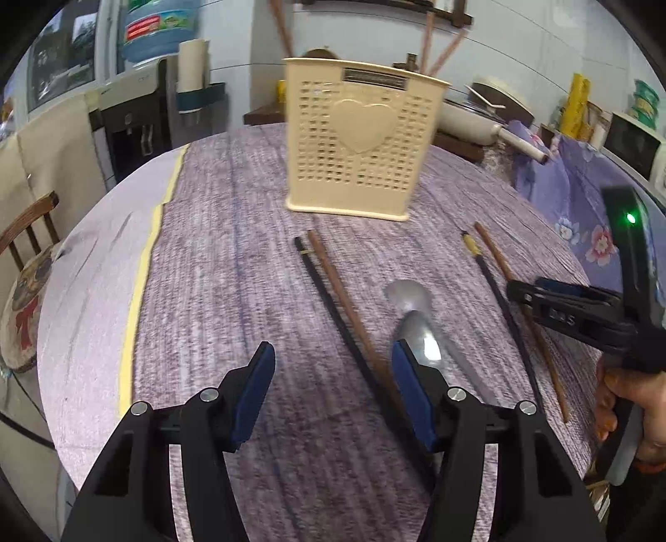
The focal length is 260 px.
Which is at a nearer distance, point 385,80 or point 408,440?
point 408,440

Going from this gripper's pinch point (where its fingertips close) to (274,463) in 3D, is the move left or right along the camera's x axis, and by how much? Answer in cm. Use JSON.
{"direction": "left", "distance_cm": 3.0}

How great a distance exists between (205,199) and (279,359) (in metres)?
0.218

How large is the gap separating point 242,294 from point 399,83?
209 millimetres

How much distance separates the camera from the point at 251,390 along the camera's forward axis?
8.0 cm

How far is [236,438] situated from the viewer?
6.0cm

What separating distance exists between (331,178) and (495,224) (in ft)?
0.773

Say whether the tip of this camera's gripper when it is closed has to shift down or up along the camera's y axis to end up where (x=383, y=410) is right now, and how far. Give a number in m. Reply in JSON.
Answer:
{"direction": "down", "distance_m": 0.039}

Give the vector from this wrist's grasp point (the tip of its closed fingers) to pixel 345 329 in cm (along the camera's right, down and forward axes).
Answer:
(0.8, -0.3, 3.5)

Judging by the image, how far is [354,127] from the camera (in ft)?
0.625

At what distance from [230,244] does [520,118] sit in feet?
3.655

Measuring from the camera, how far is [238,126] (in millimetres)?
763

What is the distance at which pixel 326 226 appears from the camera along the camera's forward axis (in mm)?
241

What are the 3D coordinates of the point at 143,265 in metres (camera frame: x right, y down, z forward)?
(-0.172, -0.013, 0.183)

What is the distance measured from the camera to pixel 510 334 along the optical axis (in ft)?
0.565

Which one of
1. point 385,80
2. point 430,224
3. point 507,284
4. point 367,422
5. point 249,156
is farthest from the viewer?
point 249,156

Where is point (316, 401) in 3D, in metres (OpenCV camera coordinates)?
(-0.010, 0.067, 0.131)

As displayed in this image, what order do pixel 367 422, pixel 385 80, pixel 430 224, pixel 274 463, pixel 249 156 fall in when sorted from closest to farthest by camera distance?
pixel 274 463
pixel 367 422
pixel 385 80
pixel 430 224
pixel 249 156

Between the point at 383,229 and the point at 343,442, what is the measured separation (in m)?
0.195

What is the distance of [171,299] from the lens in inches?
6.50

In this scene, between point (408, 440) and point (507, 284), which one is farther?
point (507, 284)

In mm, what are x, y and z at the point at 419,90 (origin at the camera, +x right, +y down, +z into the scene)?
(71, -157, 160)

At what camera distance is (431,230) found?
257 mm

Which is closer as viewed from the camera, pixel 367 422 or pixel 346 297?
pixel 367 422

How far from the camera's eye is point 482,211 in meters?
0.312

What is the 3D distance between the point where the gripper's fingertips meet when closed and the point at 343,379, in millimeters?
27

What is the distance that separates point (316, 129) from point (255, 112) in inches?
28.13
